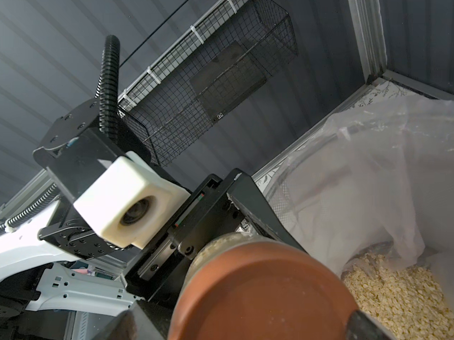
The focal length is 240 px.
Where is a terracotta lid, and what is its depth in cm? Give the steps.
Location: (264, 308)
Edges: (171, 323), (345, 323)
Size in pixels = 345 - 171 = 174 px
Real size ≈ 6.4 cm
Distance from the camera = focal length · real size / size in pixels = 240 · 6.4 / 174 = 8.8 cm
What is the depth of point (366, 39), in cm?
63.9
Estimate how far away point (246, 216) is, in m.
0.17
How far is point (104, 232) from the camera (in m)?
0.11
